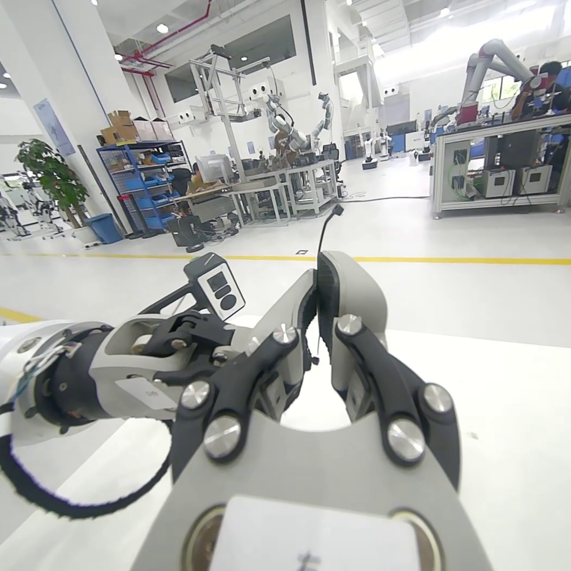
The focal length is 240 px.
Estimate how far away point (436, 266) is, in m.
1.98
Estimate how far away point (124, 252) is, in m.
3.90
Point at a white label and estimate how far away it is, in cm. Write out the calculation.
Position in the image: (263, 534)
Opposite edges: (219, 533), (413, 533)
Size in the image = 413 - 219 = 194 px
Real size ≈ 3.6 cm
Depth = focal length * real size / size in the image = 240 * 3.6 / 194 = 4.5 cm
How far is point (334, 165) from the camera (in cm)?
416.3
